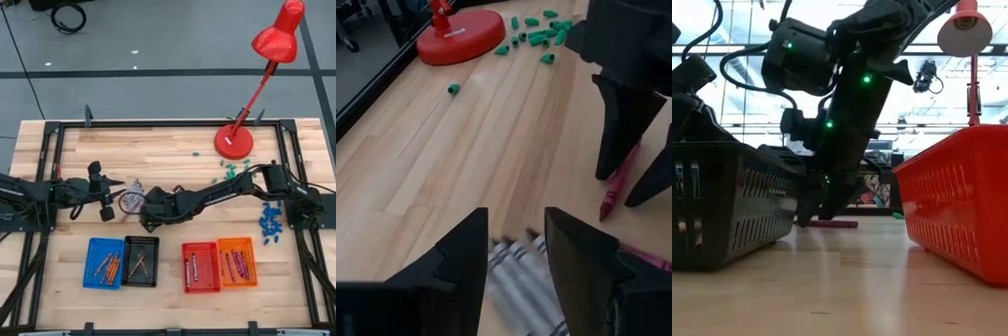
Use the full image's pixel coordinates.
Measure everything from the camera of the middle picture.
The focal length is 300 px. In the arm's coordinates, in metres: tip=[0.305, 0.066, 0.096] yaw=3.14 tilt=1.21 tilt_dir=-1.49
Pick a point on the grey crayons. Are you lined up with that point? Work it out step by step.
Grey crayons: at (515, 279)
Going straight down, the gripper lands at: (552, 331)
Error right in the picture ≈ -0.019 m
Error up in the picture ≈ 0.033 m
Picture right, in the arm's axes = (cos(yaw), sin(yaw)) = (cos(3.14), sin(3.14)) = (-1.000, 0.002)
Picture up, in the arm's axes = (-sin(yaw), cos(yaw)) = (-0.002, -1.000)
Move = error right · picture right + error up · picture up = -0.019 · (-1.000, 0.002) + 0.033 · (-0.002, -1.000) = (0.019, -0.033) m
Goal = tip + move = (0.305, 0.066) + (0.019, -0.033) = (0.324, 0.033) m
Distance to move = √(0.019² + (-0.033)²) = 0.038 m
Lined up (within 0.02 m)? 0.038 ≥ 0.02, so no
